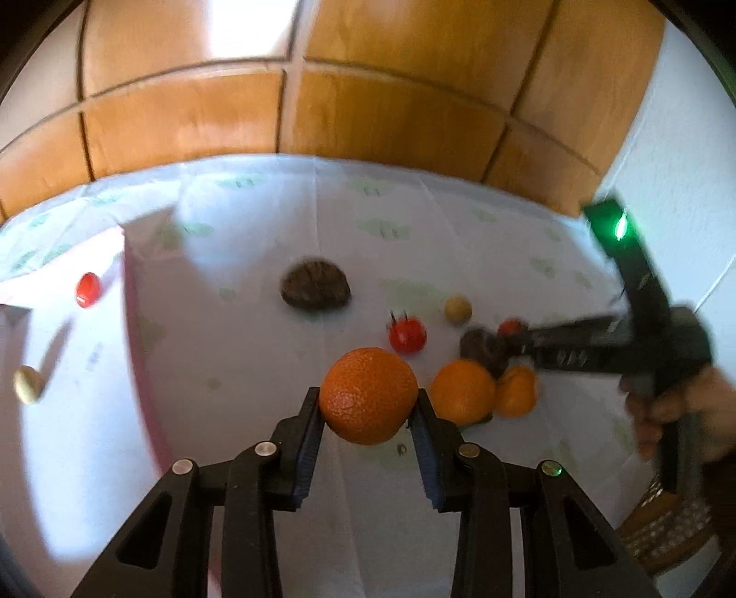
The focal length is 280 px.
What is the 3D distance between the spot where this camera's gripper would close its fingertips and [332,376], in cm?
3.4

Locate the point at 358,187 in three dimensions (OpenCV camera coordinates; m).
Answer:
(-0.010, -0.175, 0.342)

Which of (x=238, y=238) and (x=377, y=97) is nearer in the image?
(x=238, y=238)

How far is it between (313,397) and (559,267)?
0.43 m

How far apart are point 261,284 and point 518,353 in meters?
0.20

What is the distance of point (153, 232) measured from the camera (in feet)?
0.71

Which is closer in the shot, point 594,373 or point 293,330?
point 594,373

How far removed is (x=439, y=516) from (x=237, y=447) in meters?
0.12

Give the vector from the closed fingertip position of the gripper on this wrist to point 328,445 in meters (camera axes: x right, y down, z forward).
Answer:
(-0.021, 0.036, 0.017)

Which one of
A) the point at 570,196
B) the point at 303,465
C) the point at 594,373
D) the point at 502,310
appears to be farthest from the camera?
the point at 570,196

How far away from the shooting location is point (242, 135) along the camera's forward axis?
339 mm

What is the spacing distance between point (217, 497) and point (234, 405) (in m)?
0.09

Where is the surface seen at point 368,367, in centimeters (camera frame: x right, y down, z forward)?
(0.1, 1.7, 10.0)

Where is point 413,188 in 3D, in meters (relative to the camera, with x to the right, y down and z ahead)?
(0.071, -0.193, 0.378)

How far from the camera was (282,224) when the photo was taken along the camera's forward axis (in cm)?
26.0

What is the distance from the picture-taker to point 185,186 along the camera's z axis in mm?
275

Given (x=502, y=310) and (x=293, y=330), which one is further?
(x=502, y=310)

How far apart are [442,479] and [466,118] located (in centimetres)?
51.8

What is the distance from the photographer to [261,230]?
0.813 ft

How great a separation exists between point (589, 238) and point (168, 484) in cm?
82.3

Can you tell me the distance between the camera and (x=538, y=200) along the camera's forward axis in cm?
52.4

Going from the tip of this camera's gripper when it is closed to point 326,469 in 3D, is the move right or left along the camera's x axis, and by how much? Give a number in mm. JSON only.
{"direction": "left", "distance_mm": 21}

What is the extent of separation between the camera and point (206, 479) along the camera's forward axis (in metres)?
0.06

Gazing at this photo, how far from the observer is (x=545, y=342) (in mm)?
150

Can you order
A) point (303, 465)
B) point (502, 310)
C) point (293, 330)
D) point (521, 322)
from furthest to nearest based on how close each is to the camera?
point (502, 310), point (521, 322), point (293, 330), point (303, 465)

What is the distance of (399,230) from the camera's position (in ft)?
0.99

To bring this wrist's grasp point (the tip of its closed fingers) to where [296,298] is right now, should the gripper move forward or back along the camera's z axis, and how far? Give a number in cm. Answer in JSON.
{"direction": "forward", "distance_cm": 6.0}
